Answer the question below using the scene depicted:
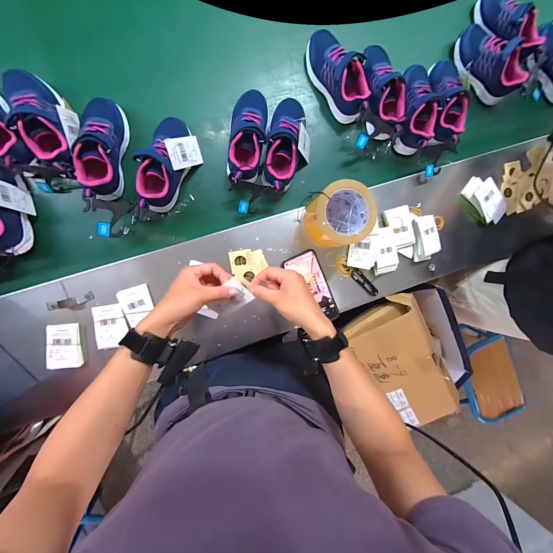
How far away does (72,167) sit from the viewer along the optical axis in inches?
16.96

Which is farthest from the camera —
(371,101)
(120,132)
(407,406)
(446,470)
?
(446,470)

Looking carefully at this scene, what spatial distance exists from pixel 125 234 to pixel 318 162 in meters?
0.427

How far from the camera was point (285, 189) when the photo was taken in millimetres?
541

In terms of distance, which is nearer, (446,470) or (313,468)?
(313,468)

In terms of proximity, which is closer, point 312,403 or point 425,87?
point 312,403

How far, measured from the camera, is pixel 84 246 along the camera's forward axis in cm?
49.3

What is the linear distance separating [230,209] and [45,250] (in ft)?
1.171

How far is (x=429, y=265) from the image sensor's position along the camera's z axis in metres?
0.588

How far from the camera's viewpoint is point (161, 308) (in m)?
0.339

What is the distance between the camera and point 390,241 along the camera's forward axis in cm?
53.5

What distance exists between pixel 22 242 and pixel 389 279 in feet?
2.318

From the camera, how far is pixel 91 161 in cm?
43.9

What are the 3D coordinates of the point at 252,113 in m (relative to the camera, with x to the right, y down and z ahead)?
(-0.045, -0.304, 0.471)

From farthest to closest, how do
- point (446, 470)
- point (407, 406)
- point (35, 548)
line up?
1. point (446, 470)
2. point (407, 406)
3. point (35, 548)

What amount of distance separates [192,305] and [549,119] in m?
1.024

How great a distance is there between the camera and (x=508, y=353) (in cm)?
88.5

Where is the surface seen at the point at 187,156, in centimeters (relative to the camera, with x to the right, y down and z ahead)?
(-16.6, -22.5, 47.1)

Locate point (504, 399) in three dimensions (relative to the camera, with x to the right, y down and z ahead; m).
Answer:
(0.823, 0.444, 0.909)

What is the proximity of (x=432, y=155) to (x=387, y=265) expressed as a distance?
0.271m

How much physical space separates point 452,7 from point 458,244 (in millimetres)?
561

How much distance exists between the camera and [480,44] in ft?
1.800

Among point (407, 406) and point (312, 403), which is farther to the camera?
point (407, 406)
